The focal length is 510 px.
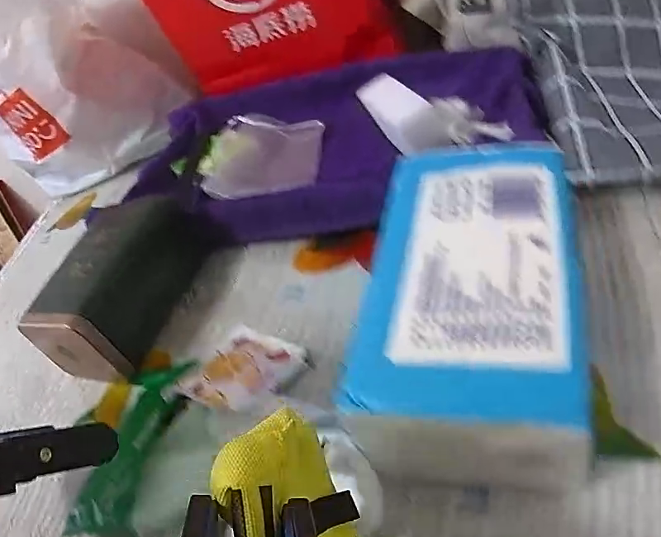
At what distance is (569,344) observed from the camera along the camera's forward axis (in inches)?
6.23

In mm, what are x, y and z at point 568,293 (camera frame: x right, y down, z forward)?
(88, 5, 173)

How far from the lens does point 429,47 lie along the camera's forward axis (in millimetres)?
516

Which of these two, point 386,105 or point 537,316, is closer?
point 537,316

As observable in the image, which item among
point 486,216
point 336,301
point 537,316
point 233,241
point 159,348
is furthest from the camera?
point 233,241

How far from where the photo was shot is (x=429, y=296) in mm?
194

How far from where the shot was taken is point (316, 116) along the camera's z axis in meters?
0.477

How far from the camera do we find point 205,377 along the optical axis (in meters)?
0.269

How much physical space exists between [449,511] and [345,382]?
0.233ft

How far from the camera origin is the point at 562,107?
304 mm

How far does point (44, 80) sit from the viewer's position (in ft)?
1.499

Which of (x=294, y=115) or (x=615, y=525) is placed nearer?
(x=615, y=525)

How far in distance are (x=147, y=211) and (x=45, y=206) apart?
701 mm

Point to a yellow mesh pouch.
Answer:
(280, 472)

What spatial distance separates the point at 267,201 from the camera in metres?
0.335

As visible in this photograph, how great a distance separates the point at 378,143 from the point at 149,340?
0.762 feet

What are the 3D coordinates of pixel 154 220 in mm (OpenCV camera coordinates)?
(-116, -35, 329)

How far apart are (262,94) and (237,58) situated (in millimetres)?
58
